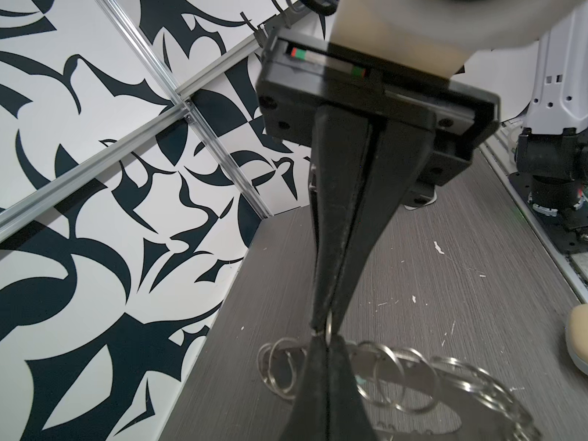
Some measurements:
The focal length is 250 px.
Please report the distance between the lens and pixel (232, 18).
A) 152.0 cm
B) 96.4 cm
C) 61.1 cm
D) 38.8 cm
C)
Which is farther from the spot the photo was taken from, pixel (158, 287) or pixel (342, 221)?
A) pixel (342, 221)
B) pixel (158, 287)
B)
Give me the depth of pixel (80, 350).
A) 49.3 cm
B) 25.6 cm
A)
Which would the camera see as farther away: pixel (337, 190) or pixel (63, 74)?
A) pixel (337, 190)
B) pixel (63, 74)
B)
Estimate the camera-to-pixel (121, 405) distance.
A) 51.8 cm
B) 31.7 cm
A)
